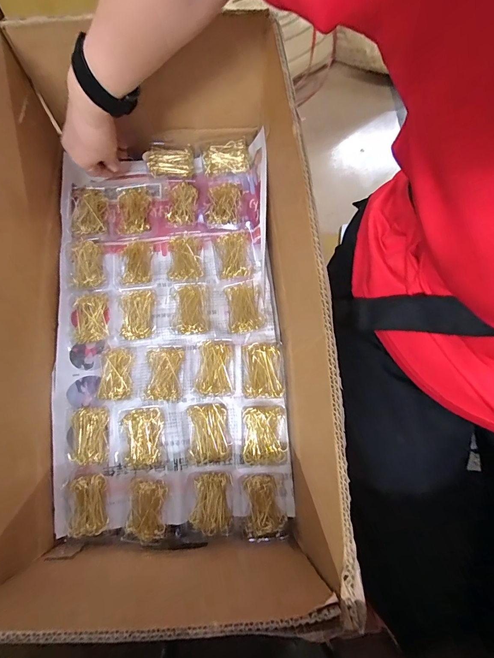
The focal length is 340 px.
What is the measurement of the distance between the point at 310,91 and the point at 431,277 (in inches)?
49.22

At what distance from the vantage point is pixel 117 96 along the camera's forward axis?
1.143ft

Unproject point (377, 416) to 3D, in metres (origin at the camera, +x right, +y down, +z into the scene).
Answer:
(0.140, 0.096, 0.379)

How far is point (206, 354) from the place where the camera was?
1.459 feet

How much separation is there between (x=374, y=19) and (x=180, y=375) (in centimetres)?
38.9

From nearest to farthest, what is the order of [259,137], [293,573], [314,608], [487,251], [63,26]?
1. [487,251]
2. [314,608]
3. [293,573]
4. [63,26]
5. [259,137]

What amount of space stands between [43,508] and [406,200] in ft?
1.760

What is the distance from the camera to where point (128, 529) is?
1.344ft

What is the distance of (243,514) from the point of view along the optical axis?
16.95 inches

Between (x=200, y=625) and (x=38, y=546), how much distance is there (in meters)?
0.252

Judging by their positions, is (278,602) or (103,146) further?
(103,146)

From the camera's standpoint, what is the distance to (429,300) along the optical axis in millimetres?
298

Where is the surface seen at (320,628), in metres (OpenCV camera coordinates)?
(0.052, 0.219, 0.246)

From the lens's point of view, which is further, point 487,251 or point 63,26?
point 63,26

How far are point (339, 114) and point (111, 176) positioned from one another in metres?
1.003

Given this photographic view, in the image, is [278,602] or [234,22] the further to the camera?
[234,22]

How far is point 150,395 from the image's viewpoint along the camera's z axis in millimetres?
426

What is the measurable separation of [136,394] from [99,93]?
0.345 metres

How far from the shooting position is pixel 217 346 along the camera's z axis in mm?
451

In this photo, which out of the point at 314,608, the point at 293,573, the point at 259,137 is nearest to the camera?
the point at 314,608

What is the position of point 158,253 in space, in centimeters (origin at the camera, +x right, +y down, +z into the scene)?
(-13.9, -11.4, 51.0)

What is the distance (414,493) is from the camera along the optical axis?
0.356 metres

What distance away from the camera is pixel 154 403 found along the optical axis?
0.431 meters
